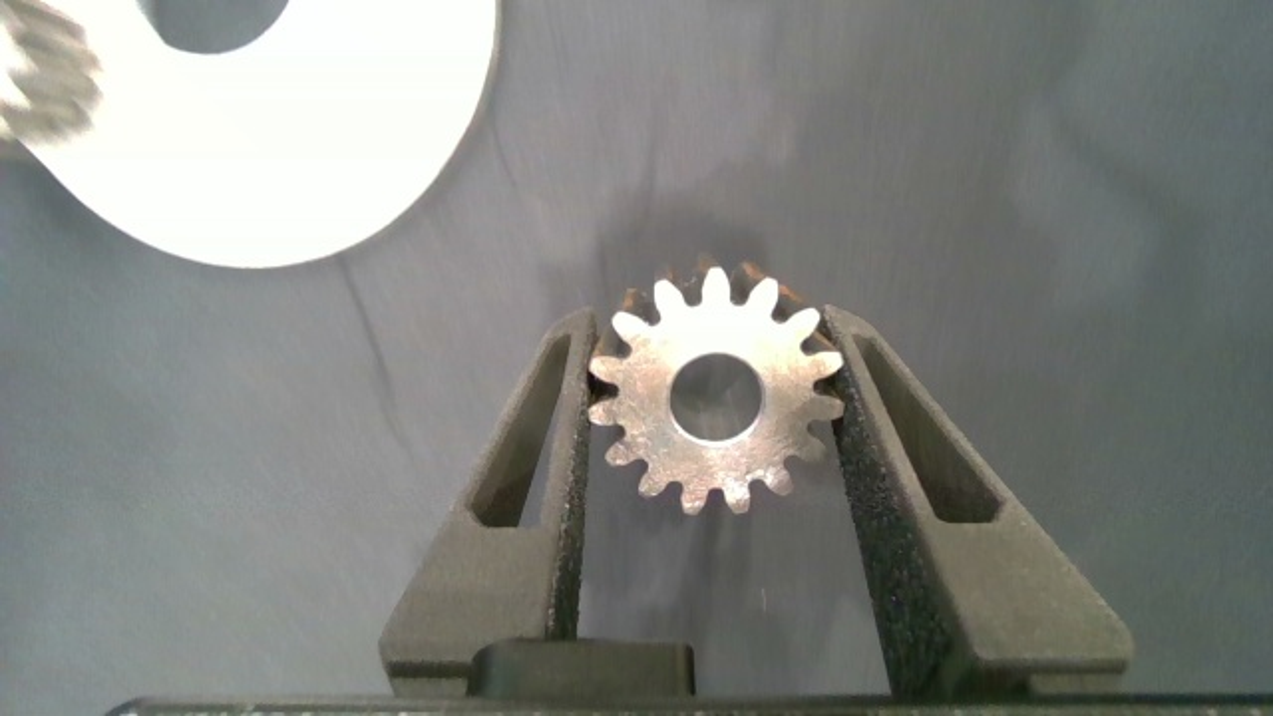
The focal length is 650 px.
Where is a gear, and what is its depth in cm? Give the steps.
Location: (719, 327)
Opposite edges: (717, 267), (717, 488)
Span in the image = 488 - 267 = 221 px
Real span ~ 3.6 cm
Depth = focal length * real span / span in the image = 650 * 3.6 / 221 = 10.6 cm
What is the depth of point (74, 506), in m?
0.190
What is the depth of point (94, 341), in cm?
18.2
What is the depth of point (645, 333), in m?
0.098
